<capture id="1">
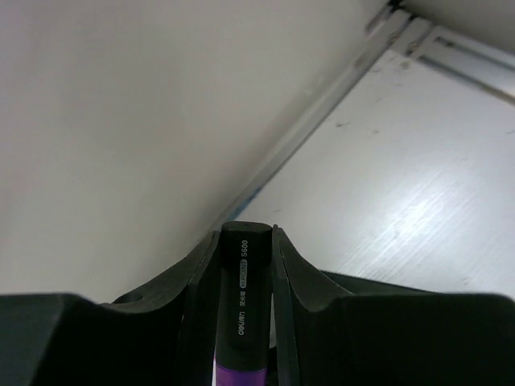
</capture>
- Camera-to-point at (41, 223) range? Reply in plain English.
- Relative to the camera, the point at (41, 223) sits at a depth of 27.0 cm.
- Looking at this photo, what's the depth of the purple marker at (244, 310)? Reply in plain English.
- Along the camera's viewing axis, the purple marker at (244, 310) is 13.2 cm out.
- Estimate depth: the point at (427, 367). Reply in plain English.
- The distance between the lens and the point at (427, 367) is 2.9 cm.
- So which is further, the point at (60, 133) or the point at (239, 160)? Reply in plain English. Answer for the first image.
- Between the point at (239, 160) and the point at (60, 133), the one that lies farther from the camera is the point at (239, 160).
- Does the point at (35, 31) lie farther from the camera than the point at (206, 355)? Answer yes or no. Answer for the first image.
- Yes.
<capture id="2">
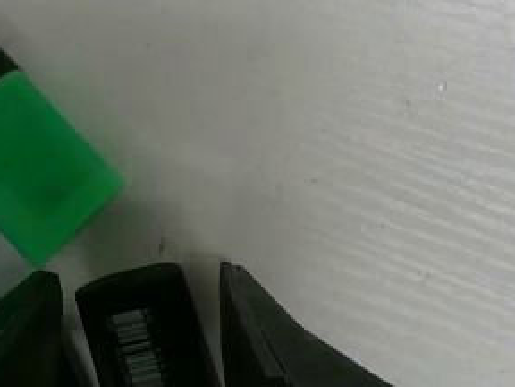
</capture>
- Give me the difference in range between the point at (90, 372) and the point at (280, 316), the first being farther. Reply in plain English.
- The camera's distance to the point at (90, 372) is greater than its distance to the point at (280, 316) by 4.4 cm.
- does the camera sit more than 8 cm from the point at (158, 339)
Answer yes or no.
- Yes.
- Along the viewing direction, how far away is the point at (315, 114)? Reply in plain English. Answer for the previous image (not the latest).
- The camera depth at the point at (315, 114) is 41.7 cm.
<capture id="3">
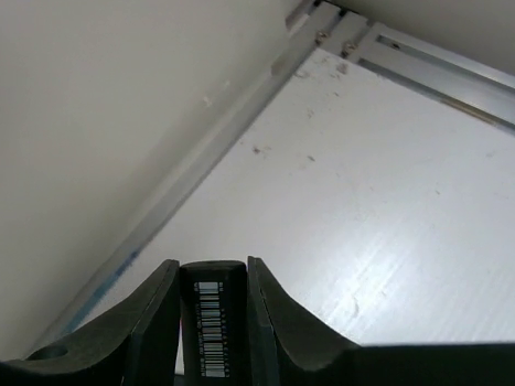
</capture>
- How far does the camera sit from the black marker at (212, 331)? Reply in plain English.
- The camera sees the black marker at (212, 331) at a depth of 13.0 cm.
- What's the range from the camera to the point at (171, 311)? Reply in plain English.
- From the lens, the point at (171, 311) is about 11.3 cm away.
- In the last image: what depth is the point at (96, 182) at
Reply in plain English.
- In camera coordinates, the point at (96, 182) has a depth of 30.3 cm.
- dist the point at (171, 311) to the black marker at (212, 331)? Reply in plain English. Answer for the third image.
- The point at (171, 311) and the black marker at (212, 331) sit about 2.2 cm from each other.
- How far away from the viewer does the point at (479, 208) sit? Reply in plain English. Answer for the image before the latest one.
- As far as I can tell, the point at (479, 208) is 14.5 cm from the camera.
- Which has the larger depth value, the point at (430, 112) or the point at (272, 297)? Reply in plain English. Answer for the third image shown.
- Of the pair the point at (430, 112) and the point at (272, 297), the one farther out is the point at (430, 112).
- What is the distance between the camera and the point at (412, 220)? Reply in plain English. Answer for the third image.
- The camera is separated from the point at (412, 220) by 31.3 cm.
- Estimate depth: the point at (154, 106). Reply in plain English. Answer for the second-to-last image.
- The estimated depth of the point at (154, 106) from the camera is 14.4 cm.
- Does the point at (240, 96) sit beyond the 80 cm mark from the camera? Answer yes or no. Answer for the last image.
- No.
